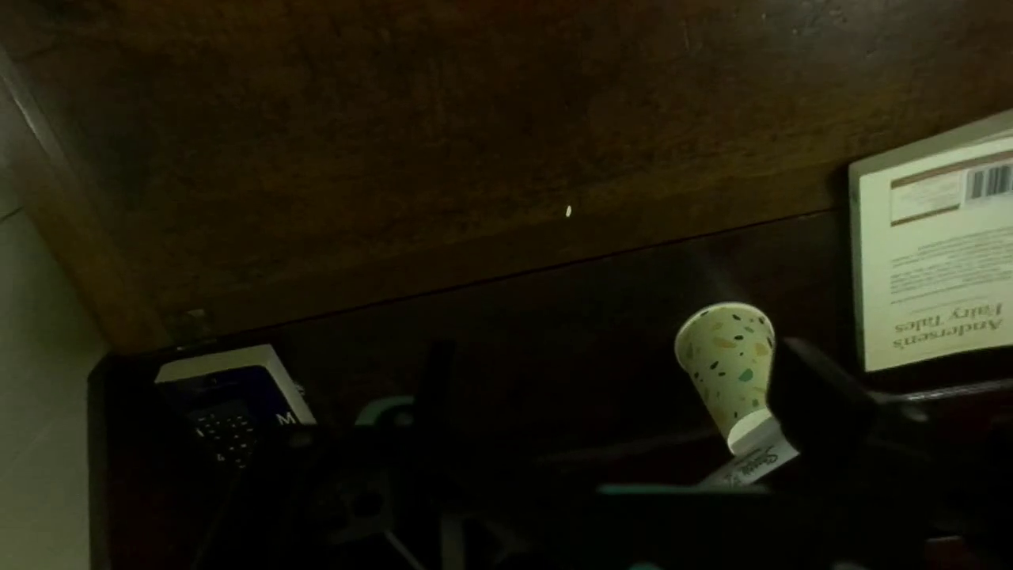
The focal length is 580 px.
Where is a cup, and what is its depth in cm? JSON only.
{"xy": [726, 335], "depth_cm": 47.0}
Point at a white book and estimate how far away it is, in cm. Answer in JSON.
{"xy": [934, 187], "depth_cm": 41.0}
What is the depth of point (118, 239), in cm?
48.1
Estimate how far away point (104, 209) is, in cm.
46.7
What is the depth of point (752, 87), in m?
0.408
